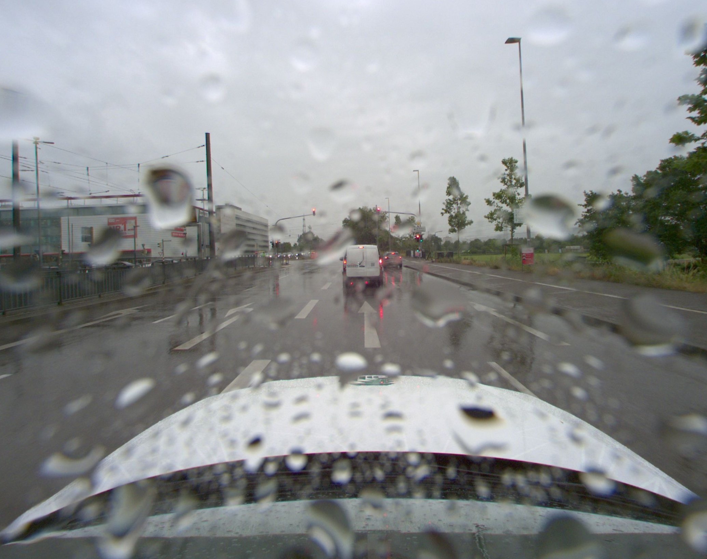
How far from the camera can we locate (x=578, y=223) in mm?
46903

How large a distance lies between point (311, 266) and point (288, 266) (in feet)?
91.8

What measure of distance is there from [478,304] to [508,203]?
50.8 ft

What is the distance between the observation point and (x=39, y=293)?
8.82 metres

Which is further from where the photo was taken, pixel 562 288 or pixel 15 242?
pixel 15 242

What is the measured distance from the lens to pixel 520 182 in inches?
837

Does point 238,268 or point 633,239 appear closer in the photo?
point 238,268

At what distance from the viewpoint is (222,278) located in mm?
19064

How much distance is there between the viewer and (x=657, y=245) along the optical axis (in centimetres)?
4260

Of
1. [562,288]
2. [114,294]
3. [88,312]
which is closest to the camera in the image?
[88,312]

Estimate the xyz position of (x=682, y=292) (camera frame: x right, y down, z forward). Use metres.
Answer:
(8.39, 0.30, 8.33)

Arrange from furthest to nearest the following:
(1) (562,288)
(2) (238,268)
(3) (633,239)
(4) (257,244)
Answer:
(4) (257,244) > (3) (633,239) > (2) (238,268) > (1) (562,288)

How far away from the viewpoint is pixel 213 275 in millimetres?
19032

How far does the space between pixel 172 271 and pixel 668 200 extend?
53.9 metres

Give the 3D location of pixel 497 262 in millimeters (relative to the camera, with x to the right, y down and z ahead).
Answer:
(9228, -1157, 20994)

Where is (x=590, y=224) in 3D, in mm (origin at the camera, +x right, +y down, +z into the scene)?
(33753, -7878, 45934)

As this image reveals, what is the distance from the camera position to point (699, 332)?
519 cm

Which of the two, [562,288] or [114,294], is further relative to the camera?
[114,294]

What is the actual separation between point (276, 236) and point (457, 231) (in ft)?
67.7

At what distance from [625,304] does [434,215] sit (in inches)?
1263

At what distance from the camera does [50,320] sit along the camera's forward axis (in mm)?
8315

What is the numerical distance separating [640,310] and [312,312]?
7146mm

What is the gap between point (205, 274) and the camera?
18.5 meters
